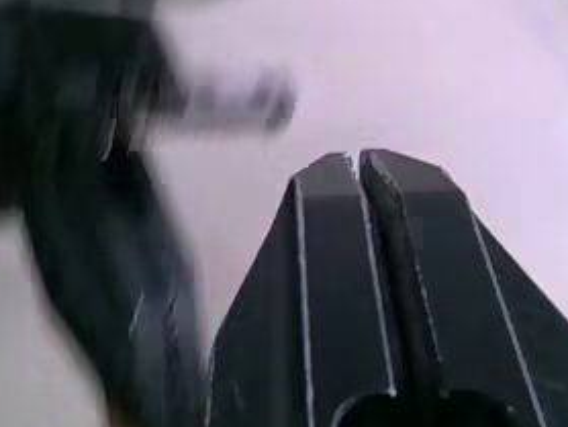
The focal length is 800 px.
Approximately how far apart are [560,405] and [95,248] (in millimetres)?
105

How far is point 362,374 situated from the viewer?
6.2 centimetres

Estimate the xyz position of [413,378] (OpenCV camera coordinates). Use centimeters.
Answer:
(1.0, 1.3, 6.4)

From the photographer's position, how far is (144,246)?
153 millimetres

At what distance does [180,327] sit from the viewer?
0.487 ft

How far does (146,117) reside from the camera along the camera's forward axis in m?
0.16

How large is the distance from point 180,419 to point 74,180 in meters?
0.05

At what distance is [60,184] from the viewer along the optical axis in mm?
154

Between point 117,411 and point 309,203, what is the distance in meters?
0.08

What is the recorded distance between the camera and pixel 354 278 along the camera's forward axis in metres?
0.07

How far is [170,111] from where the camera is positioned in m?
0.17

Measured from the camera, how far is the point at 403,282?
0.230ft

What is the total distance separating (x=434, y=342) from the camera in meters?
0.06

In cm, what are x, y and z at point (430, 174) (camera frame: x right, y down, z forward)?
(1.5, -0.4, 8.4)

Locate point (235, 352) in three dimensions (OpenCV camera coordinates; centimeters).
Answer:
(-0.4, 1.1, 6.6)

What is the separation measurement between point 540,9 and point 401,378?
366 millimetres
